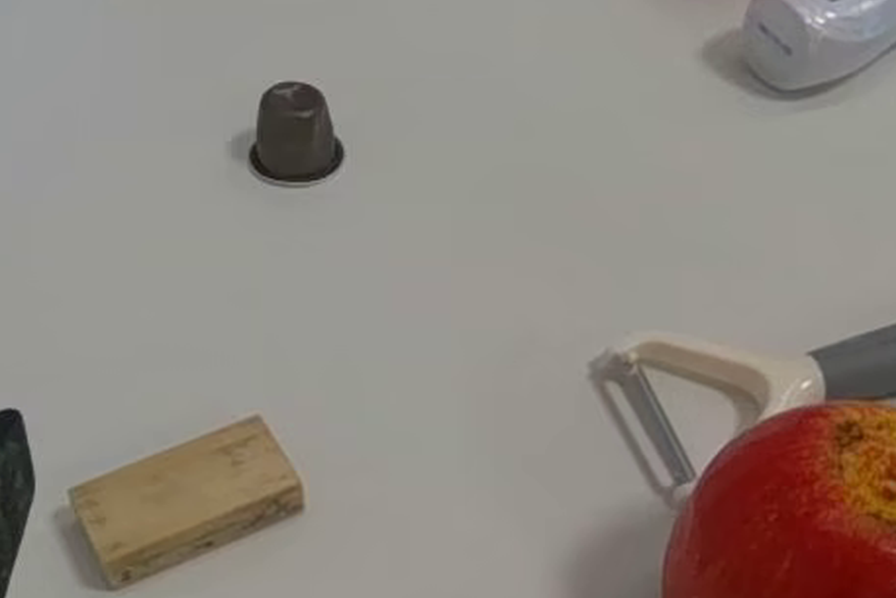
Input: In the real world, how wide is the wooden block in mm? Roughly is fine. Reply in plain English.
Output: To grasp the wooden block, the gripper must open about 32 mm.
Input: how long is the wooden block
(Unit: mm) Roughly is fine. Reply in plain English.
Output: End to end, the wooden block spans about 60 mm.
Input: what is distance between the wooden block at 200,493 and the bottle at 828,16
(Unit: mm) Roughly is fine. Reply in plain English.
Output: distance from the wooden block at 200,493 to the bottle at 828,16 is roughly 305 mm
Input: Depth estimate for the bottle, please. (Unit: mm) Roughly is fine. Reply in plain English.
Output: The z-distance from the camera to the bottle is 473 mm.
